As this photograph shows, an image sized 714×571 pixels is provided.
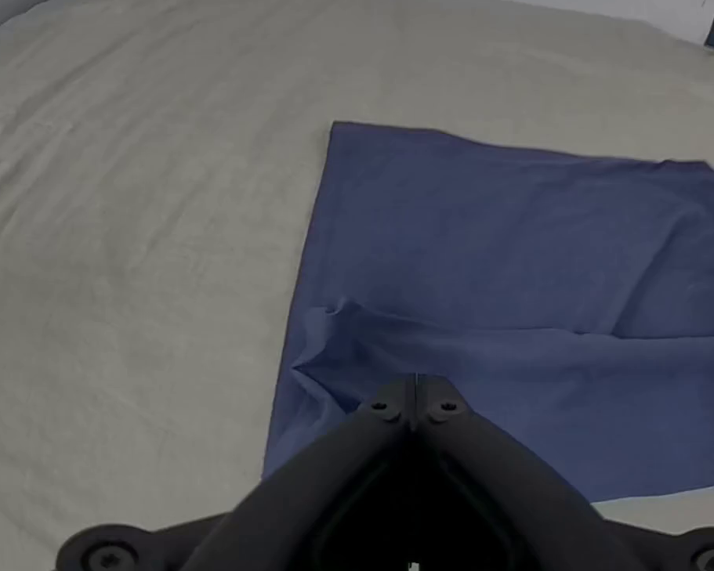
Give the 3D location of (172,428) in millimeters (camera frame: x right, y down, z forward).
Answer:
(-116, 94, 263)

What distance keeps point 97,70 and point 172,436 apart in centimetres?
51.3

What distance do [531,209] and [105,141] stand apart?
44.2 cm

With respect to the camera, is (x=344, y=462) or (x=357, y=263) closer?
(x=344, y=462)

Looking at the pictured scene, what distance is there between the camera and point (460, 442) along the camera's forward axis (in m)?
0.08

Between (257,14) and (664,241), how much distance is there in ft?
2.29

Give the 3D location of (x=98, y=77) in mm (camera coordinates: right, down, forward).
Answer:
(-359, -254, 492)

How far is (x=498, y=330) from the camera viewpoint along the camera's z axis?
312 millimetres

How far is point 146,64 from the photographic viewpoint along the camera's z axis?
0.52 meters

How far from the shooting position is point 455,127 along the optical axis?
454 mm

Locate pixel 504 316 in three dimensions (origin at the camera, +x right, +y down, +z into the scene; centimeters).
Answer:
(10.8, 2.5, 31.9)

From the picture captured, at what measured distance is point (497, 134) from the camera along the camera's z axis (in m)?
0.45

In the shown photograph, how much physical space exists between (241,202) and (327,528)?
1.115 feet

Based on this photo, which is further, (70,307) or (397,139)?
(397,139)

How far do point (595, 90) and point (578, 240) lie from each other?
1.094ft

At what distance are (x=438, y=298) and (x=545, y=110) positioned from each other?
33.4 centimetres

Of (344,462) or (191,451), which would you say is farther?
(191,451)

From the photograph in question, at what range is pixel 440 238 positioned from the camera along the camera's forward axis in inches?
14.16

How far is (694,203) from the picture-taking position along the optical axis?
1.262 feet

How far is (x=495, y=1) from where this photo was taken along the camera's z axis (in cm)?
80.2

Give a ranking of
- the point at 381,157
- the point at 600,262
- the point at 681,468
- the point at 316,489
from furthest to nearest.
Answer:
the point at 381,157 → the point at 600,262 → the point at 681,468 → the point at 316,489

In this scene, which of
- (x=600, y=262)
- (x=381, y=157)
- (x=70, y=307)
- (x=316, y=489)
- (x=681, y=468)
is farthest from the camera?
(x=381, y=157)

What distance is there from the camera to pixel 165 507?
234mm
